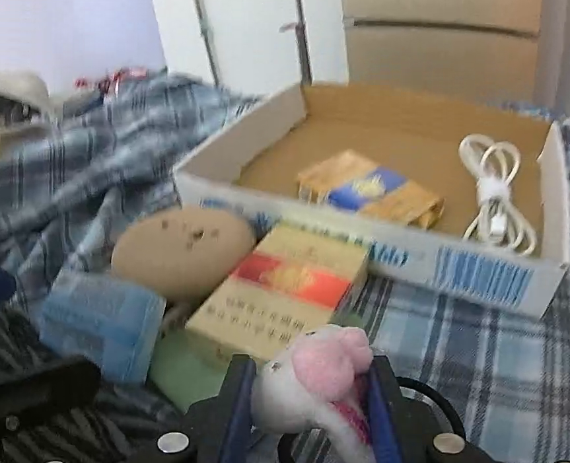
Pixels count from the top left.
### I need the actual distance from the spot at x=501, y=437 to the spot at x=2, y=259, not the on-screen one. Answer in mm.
about 322 mm

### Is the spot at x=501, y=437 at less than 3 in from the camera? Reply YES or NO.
NO

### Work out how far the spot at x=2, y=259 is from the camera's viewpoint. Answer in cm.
about 24.3 cm

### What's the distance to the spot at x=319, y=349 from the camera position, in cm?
about 10.2 cm

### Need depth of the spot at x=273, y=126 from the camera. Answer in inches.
about 13.7 in

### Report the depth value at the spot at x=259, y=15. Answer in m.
about 1.474 m

